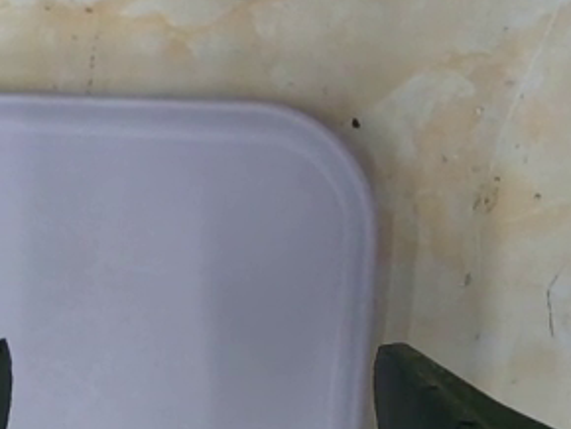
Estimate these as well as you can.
Determine whether point (x=233, y=388) is located at a distance greater than 40 cm from the camera. (Y/N)
N

the depth at point (x=97, y=382)? (Unit: cm) Tell me briefly.
Looks like 23.0 cm.

Estimate how far from the lens point (x=197, y=109) is. (Unit: cm) Tell me briefly.
The camera is 21.9 cm from point (x=197, y=109).

What's the camera's distance to point (x=284, y=258)? (Unit: cm) Tell me briefly.
21.5 cm or so.

How much distance separates the camera from point (x=28, y=394)? (Unit: cm) Tell me briefly.
Roughly 23.6 cm.

